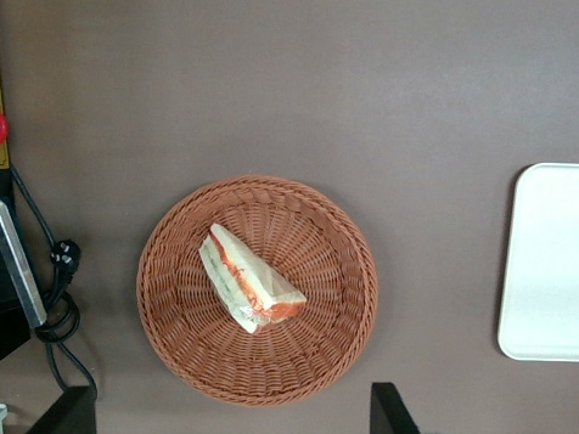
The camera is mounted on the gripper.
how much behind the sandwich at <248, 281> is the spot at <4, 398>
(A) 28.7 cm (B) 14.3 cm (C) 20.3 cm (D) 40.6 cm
B
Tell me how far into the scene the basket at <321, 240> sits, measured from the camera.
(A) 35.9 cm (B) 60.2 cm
B
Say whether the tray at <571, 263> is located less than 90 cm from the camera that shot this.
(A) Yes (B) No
A
